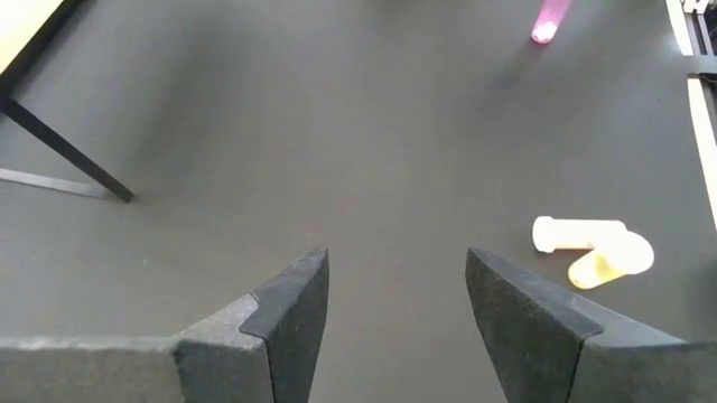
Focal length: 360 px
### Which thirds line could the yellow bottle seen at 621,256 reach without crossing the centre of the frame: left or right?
right

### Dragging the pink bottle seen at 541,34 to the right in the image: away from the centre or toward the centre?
away from the centre

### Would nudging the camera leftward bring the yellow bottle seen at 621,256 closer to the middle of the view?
no

